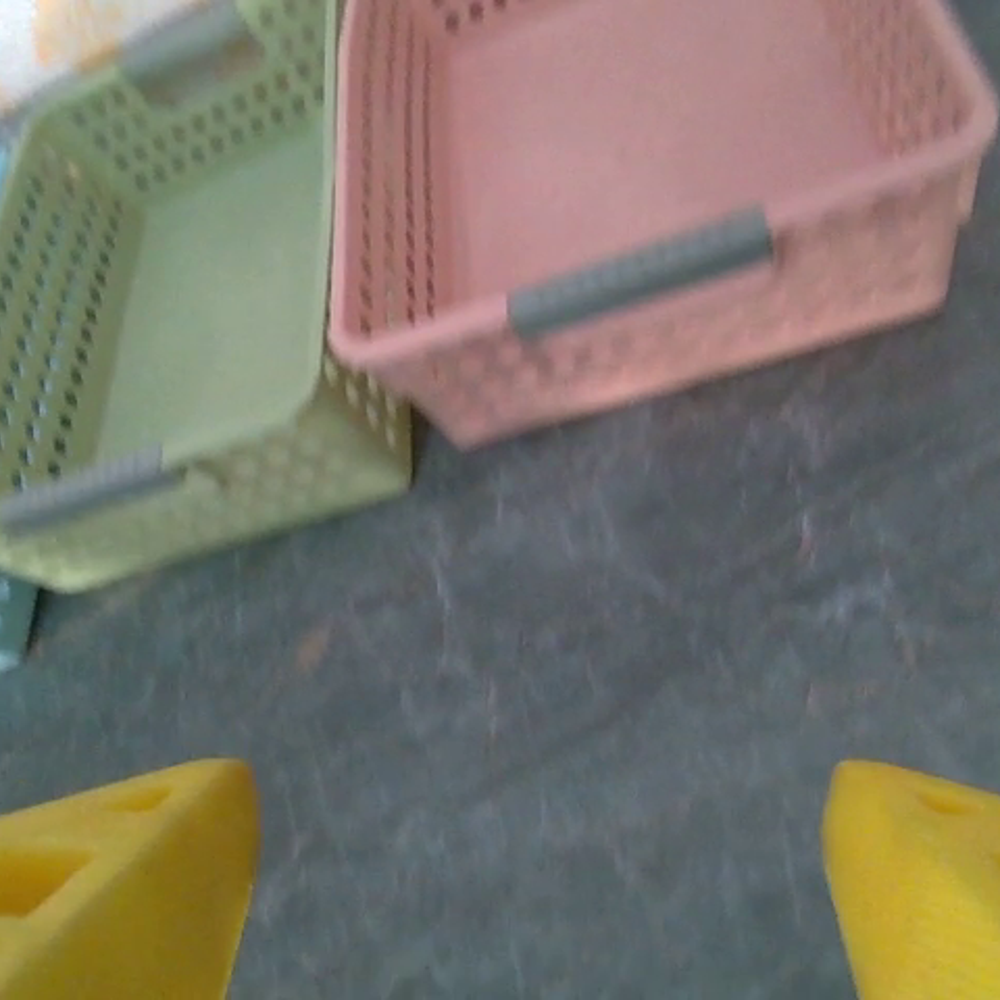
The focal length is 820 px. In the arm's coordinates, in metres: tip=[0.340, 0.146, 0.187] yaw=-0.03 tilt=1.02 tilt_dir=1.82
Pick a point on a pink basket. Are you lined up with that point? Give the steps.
Pink basket: at (607, 203)
Going straight down, the gripper lands at: (783, 882)
Error right in the picture ~ -0.037 m
Error up in the picture ~ 0.279 m
Picture right, in the arm's axes = (cos(yaw), sin(yaw)) = (cos(-0.03), sin(-0.03)) = (1.000, -0.030)
Picture up, in the arm's axes = (-sin(yaw), cos(yaw)) = (0.030, 1.000)
Move = error right * picture right + error up * picture up = -0.037 * (1.000, -0.030) + 0.279 * (0.030, 1.000) = (-0.029, 0.280) m
New position = tip + move = (0.340, 0.146) + (-0.029, 0.280) = (0.311, 0.426) m
Distance to move = sqrt((-0.029)**2 + 0.280**2) = 0.281 m
Lined up (within 0.02 m)? 0.281 >= 0.02, so no
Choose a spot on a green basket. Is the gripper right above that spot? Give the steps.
Green basket: at (144, 407)
Going straight down, the gripper lands at: (783, 882)
Error right in the picture ~ -0.297 m
Error up in the picture ~ 0.233 m
Picture right, in the arm's axes = (cos(yaw), sin(yaw)) = (cos(-0.03), sin(-0.03)) = (1.000, -0.030)
Picture up, in the arm's axes = (-sin(yaw), cos(yaw)) = (0.030, 1.000)
Move = error right * picture right + error up * picture up = -0.297 * (1.000, -0.030) + 0.233 * (0.030, 1.000) = (-0.290, 0.242) m
New position = tip + move = (0.340, 0.146) + (-0.290, 0.242) = (0.050, 0.388) m
Distance to move = sqrt((-0.290)**2 + 0.242**2) = 0.378 m
Lined up (within 0.02 m)? 0.378 >= 0.02, so no
